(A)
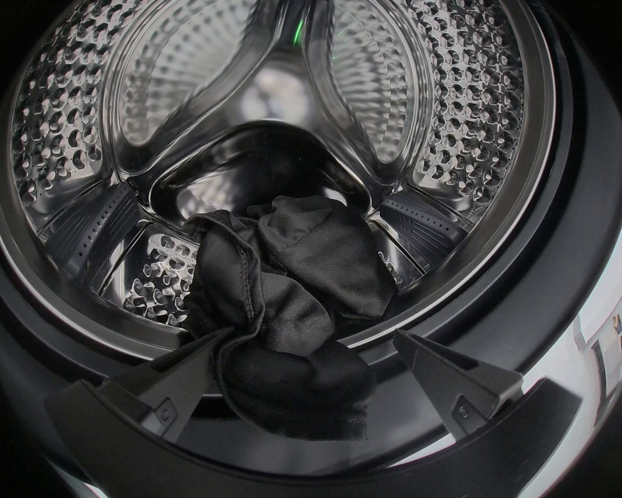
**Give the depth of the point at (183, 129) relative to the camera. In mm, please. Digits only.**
147

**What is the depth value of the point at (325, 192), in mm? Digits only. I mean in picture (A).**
273

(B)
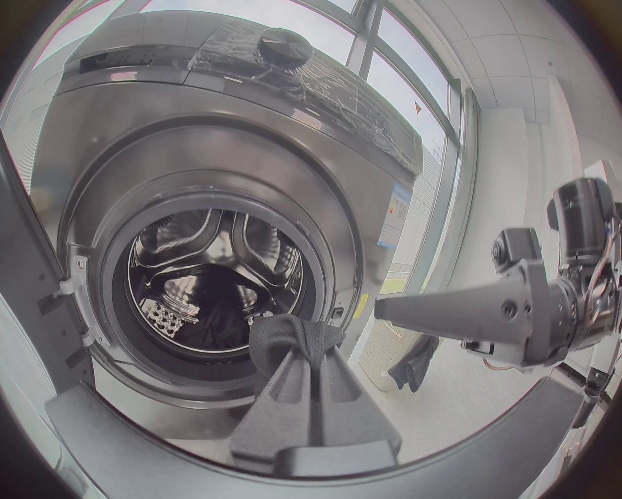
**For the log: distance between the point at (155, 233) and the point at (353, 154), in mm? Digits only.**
485

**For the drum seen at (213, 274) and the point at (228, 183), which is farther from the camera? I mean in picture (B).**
drum seen at (213, 274)

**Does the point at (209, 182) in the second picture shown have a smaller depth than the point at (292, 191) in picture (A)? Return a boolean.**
true

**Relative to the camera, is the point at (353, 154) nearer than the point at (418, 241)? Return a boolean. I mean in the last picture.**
true

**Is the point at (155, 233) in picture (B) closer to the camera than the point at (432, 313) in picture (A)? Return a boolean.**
false

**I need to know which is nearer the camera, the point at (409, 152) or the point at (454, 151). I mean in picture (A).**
point at (454, 151)

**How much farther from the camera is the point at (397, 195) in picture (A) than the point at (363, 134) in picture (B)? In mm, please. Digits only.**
88

